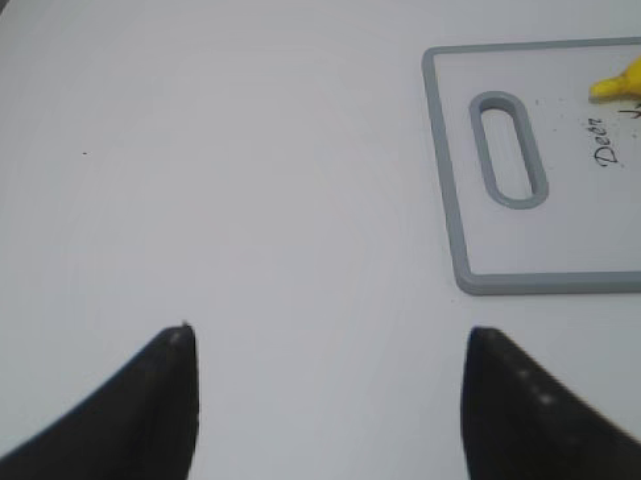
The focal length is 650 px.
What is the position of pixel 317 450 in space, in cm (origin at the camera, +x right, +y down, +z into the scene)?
(-0.2, 10.7, 33.6)

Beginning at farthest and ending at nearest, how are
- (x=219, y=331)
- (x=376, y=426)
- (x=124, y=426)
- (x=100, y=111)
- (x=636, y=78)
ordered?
(x=100, y=111) > (x=636, y=78) > (x=219, y=331) > (x=376, y=426) > (x=124, y=426)

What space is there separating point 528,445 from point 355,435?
0.26 m

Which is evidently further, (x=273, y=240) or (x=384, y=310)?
(x=273, y=240)

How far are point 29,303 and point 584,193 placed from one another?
1.164ft

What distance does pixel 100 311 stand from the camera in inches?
15.45

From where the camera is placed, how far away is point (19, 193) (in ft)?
1.50

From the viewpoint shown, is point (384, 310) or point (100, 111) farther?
point (100, 111)

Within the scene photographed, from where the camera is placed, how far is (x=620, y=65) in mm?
492

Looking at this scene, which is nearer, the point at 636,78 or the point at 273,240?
the point at 273,240

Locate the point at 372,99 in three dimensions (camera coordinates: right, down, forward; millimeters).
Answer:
(40, -108, 494)

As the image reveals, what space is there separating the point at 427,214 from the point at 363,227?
44 millimetres

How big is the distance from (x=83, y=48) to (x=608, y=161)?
1.415ft

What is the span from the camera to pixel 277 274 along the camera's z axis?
402mm

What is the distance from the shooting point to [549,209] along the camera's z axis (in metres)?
0.41

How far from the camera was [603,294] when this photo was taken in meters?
0.38

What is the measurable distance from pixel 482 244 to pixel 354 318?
93mm

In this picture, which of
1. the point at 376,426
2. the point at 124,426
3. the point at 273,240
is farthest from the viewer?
the point at 273,240

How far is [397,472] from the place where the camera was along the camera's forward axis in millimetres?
328

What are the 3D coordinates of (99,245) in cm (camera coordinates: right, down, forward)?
(-14.4, 0.4, 42.3)

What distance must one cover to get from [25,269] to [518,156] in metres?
0.33

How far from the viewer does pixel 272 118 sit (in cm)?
48.9

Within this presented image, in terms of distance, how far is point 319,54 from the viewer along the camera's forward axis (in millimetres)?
532
